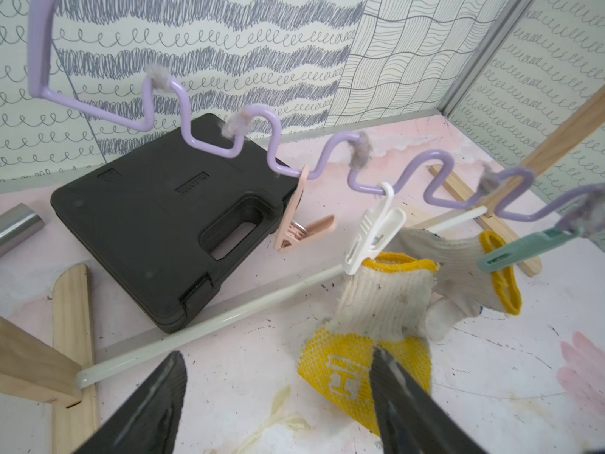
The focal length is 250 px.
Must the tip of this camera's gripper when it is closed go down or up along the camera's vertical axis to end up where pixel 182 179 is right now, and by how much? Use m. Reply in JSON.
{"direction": "up", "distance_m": 0.100}

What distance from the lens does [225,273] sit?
0.263 meters

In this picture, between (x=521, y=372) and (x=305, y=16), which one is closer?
(x=521, y=372)

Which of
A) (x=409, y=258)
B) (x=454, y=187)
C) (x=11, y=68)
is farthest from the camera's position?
(x=454, y=187)

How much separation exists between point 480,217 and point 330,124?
0.323 m

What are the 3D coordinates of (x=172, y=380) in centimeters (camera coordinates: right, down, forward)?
(-4.4, 4.8, 8.2)

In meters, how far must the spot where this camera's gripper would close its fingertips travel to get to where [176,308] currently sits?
0.158

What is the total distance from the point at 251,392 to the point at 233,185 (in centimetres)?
20.8

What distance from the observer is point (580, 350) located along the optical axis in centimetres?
37.6

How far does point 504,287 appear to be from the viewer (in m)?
0.240

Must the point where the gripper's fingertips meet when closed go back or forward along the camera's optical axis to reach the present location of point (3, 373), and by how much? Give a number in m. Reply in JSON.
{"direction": "forward", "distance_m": 0.019}

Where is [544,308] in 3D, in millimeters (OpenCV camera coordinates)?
(341, 108, 402)

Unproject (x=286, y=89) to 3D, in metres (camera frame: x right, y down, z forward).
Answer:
(-0.031, -0.222, 0.434)

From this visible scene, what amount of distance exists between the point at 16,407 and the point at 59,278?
0.104m

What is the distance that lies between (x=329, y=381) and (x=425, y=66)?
0.620 meters

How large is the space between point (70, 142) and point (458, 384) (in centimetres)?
56.2

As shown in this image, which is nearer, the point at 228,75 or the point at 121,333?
the point at 121,333

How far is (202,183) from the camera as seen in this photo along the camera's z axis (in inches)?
11.40

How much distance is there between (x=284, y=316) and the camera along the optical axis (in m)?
0.297

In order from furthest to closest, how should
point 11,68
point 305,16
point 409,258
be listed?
point 305,16, point 11,68, point 409,258

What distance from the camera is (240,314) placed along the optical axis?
0.861 feet

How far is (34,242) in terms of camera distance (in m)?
0.262

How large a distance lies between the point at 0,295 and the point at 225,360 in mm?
237

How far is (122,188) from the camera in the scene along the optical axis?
25.7 cm

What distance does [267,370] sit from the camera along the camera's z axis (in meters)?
0.262

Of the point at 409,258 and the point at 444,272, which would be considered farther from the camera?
the point at 444,272

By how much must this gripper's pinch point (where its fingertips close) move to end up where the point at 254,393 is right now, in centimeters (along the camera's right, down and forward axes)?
(-3.9, 10.4, 15.3)
